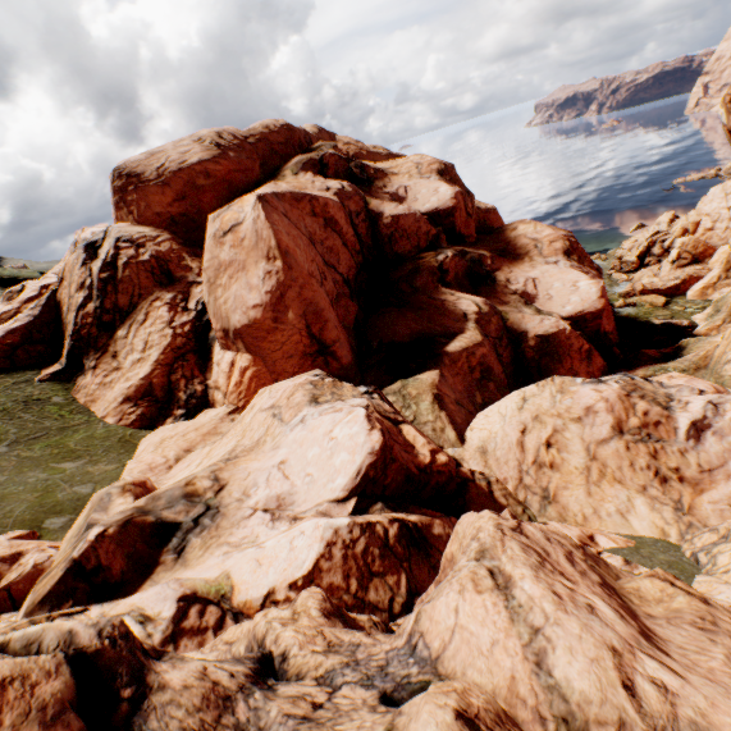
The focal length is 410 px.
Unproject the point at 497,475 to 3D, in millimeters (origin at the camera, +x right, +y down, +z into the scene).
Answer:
(5292, 4386, 16708)

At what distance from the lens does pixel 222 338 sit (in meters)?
26.6

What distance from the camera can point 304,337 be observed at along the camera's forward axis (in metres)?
23.3

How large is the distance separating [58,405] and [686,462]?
1408 inches

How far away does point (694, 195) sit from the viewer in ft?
256

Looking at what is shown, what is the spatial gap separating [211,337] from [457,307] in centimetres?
1816

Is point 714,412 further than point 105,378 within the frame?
No

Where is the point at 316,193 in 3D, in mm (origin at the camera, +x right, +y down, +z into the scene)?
(-3921, -13838, 32332)

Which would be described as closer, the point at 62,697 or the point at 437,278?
the point at 62,697

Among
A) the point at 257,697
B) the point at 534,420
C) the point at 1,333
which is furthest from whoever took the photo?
the point at 1,333

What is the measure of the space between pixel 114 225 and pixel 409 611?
35763mm

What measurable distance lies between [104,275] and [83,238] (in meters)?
6.40

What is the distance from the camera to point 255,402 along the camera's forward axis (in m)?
20.0

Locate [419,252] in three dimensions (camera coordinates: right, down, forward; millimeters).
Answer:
(4660, -9866, 35288)

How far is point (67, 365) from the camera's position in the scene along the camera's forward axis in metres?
31.8

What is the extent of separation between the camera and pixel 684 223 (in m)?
54.7

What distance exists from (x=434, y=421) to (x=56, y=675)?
1803 cm

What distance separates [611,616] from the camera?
11.2ft

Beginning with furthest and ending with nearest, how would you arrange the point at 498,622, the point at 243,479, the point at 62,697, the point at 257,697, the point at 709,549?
the point at 243,479 → the point at 709,549 → the point at 498,622 → the point at 257,697 → the point at 62,697

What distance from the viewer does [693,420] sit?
15273mm

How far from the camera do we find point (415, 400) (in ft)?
67.9

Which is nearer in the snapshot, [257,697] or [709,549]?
[257,697]

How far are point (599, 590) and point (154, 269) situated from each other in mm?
33597
